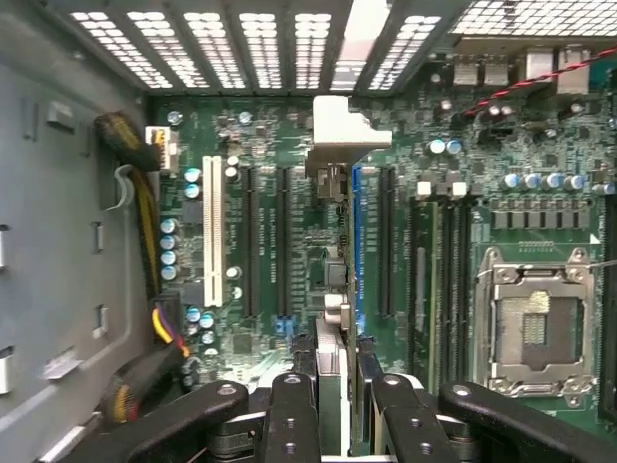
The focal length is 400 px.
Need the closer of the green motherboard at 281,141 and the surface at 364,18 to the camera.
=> the surface at 364,18
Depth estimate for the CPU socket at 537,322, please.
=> 24.2 centimetres
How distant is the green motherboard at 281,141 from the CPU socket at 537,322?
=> 19.4 centimetres
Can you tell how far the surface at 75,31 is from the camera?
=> 15.2 centimetres
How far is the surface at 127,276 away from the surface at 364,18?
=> 16.8 centimetres
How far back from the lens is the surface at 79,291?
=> 16.4 centimetres
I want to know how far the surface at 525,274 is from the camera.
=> 24.0 centimetres
